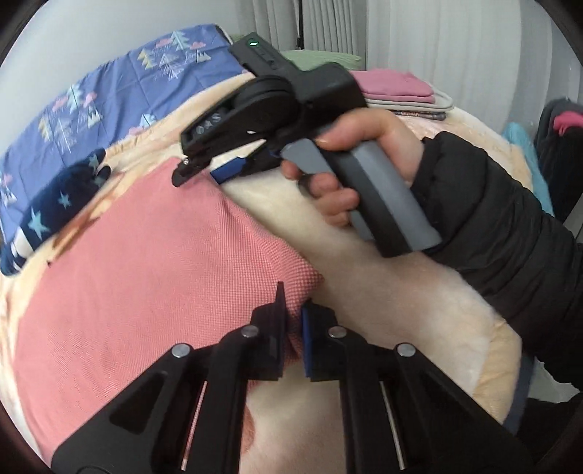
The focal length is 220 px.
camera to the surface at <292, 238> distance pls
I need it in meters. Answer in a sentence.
The surface at <292, 238> has a depth from the camera of 0.183 meters.
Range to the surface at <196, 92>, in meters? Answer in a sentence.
In this image, the depth of the surface at <196, 92> is roughly 0.835 meters.
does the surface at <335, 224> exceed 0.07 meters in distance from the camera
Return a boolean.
true
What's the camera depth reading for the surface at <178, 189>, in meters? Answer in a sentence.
The picture puts the surface at <178, 189> at a depth of 0.222 meters.
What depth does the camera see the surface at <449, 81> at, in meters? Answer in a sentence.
In camera coordinates, the surface at <449, 81> has a depth of 0.585 meters.
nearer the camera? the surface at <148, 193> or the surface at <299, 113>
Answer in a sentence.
Between the surface at <148, 193> and the surface at <299, 113>, the one more in the foreground is the surface at <299, 113>.
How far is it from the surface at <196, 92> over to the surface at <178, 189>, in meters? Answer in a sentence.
The vector from the surface at <196, 92> to the surface at <178, 189> has a length of 0.921 meters.
